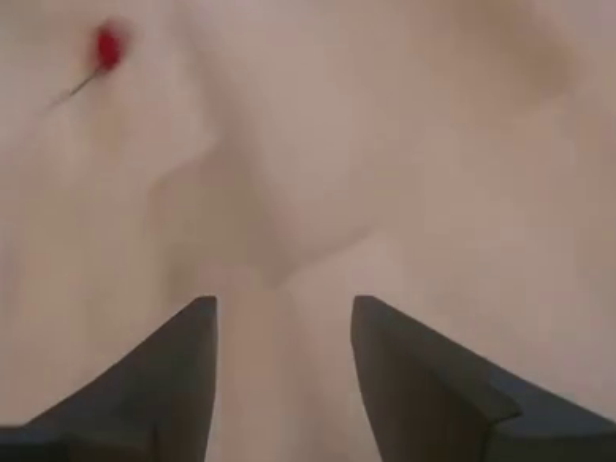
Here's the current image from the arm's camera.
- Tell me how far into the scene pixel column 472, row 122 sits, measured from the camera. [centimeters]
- 20.9 cm
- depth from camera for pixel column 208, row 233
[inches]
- 9.0 in
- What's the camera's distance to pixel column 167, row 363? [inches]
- 2.8 in
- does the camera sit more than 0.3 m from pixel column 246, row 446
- No
